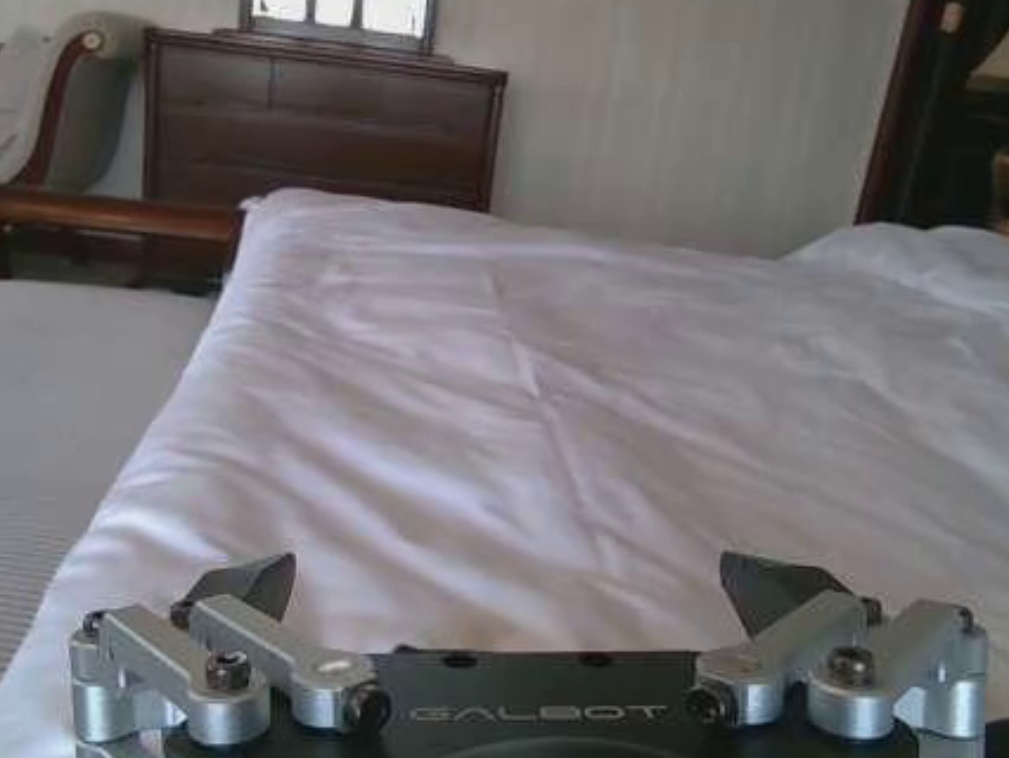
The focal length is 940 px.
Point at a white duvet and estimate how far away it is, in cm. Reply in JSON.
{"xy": [510, 434], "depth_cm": 69.6}
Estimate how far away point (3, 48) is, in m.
3.118
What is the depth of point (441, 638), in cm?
45.2
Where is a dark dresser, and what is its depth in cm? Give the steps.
Pixel: (252, 114)
Opposite edges: (148, 115), (498, 129)
Span in the image = sqrt((498 - 148)**2 + (129 - 115)**2) = 350 px
Physical span ~ 112.4 cm
Depth = focal length * physical span / span in the image = 940 * 112.4 / 350 = 301.9 cm
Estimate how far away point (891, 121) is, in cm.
356.1
